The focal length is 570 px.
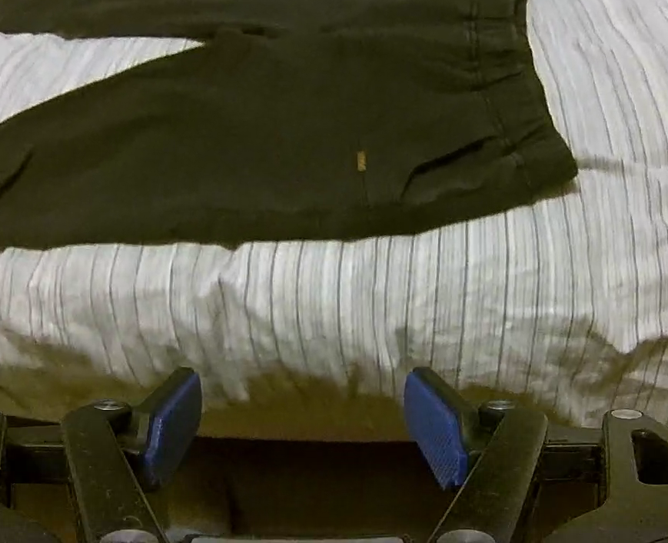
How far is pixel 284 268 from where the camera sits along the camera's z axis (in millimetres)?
421

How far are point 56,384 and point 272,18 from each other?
0.439 metres

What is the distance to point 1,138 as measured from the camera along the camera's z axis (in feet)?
1.865

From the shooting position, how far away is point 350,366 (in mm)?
415

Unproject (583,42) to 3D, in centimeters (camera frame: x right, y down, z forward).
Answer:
(25.2, -22.4, 50.3)

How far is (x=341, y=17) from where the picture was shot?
559 mm

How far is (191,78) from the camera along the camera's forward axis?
1.749 ft

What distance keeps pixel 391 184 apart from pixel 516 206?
3.88 inches

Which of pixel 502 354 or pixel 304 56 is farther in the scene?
pixel 304 56

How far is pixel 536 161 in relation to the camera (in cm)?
43.0

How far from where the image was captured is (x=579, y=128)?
454 mm

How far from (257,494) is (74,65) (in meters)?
0.813

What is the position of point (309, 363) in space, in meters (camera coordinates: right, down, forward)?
(-0.018, 0.068, 0.422)

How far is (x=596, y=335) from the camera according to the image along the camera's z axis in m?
0.386

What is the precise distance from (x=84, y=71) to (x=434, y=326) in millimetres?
506

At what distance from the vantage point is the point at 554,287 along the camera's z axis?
395 millimetres

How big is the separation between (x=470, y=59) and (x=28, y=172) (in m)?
0.453

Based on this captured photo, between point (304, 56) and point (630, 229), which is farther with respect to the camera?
point (304, 56)

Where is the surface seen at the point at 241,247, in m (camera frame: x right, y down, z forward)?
(-0.071, -0.018, 0.437)

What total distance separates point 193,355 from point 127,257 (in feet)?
0.318
